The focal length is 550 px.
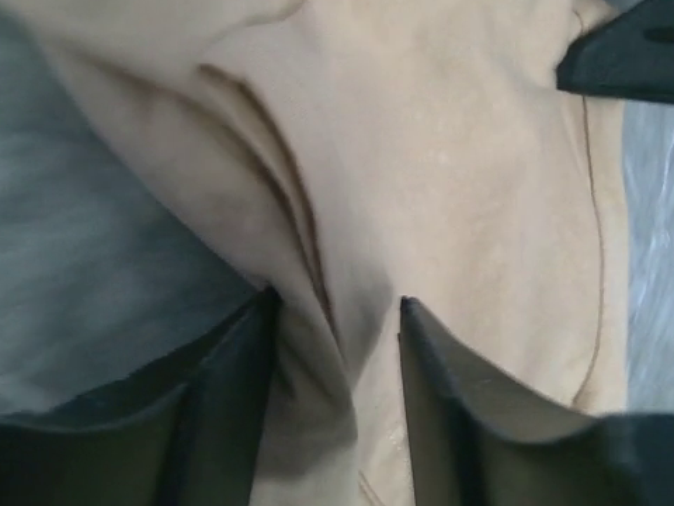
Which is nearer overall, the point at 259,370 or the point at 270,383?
the point at 259,370

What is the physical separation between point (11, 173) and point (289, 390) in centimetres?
8.6

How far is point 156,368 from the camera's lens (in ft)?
0.308

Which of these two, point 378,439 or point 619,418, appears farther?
point 378,439

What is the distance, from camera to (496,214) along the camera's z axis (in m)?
0.205

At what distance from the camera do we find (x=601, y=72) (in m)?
0.202

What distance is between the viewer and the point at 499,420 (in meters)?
0.067

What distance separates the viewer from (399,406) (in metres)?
0.182

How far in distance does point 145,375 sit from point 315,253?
2.65 inches

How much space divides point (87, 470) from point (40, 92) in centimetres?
9.4

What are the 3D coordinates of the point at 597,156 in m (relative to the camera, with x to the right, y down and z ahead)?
(0.119, -0.044, 0.245)

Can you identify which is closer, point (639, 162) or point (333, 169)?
point (333, 169)

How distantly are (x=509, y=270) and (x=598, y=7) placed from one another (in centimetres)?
12.1

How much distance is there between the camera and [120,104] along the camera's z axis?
0.124m

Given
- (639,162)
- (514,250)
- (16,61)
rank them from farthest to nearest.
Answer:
(639,162) > (514,250) > (16,61)

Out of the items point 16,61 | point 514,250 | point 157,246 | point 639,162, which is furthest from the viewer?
point 639,162

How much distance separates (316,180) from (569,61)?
0.414 feet

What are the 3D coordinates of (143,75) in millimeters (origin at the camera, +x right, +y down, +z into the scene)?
(-43, -40, 123)

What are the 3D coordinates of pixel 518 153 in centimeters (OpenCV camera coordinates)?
(6.9, -3.8, 20.6)

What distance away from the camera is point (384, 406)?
0.176 meters

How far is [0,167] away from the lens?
11.3 centimetres

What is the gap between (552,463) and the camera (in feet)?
0.130

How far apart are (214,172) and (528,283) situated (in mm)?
143
